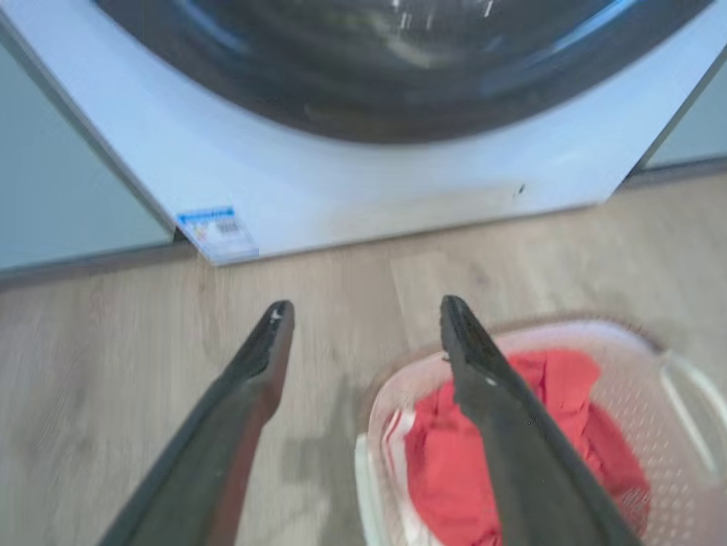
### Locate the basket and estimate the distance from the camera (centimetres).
x=698, y=410, 30 cm

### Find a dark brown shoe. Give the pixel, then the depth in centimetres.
I don't see a dark brown shoe.

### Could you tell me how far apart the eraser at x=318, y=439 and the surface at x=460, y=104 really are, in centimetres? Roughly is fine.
This image doesn't seem to have an eraser in it.

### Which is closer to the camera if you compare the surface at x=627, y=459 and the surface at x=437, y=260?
It looks like the surface at x=627, y=459 is nearer.

